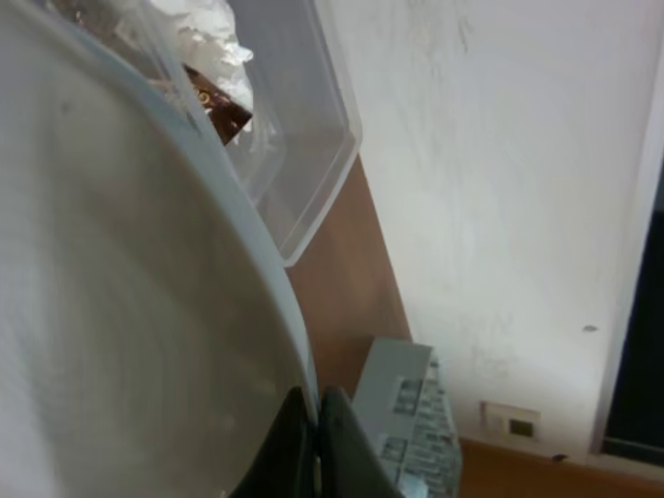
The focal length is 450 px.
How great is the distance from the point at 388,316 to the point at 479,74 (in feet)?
1.468

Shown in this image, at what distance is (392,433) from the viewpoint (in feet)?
2.160

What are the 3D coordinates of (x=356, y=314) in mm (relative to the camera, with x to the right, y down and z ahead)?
(37, 102, 703)

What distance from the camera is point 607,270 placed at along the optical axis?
68.1 centimetres

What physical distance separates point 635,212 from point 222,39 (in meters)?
0.564

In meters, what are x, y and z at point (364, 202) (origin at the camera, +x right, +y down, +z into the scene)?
(0.051, -0.074, 0.717)

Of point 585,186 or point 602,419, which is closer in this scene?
point 585,186

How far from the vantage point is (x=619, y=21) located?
0.468 m

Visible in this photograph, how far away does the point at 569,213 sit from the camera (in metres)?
0.643

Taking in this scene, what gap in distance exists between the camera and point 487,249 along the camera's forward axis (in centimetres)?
74.0

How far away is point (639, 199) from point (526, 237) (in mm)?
154

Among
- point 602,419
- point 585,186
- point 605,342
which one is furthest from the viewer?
point 602,419

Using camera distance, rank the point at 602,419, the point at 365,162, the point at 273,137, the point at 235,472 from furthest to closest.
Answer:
1. the point at 602,419
2. the point at 365,162
3. the point at 273,137
4. the point at 235,472

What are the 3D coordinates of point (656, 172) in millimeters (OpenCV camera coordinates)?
(400, -95, 559)

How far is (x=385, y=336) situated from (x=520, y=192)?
0.350 meters

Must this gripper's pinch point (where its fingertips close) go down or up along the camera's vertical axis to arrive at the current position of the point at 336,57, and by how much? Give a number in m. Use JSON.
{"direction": "up", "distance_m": 0.202}

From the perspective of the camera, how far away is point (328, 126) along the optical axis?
1.448 ft

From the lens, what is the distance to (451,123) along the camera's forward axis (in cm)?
61.1

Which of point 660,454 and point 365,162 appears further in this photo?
point 660,454

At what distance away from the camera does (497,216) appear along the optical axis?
0.689 metres

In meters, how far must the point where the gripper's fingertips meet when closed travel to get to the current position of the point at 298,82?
0.382

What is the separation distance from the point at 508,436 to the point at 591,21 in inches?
37.20

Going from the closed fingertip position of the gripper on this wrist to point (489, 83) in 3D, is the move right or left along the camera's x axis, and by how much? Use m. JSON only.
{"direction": "right", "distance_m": 0.197}

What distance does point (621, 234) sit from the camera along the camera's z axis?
63.4 centimetres

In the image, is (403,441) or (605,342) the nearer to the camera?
(403,441)

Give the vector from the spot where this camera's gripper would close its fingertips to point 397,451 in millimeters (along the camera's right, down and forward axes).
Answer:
(97, 256, 546)

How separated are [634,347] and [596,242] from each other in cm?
24.4
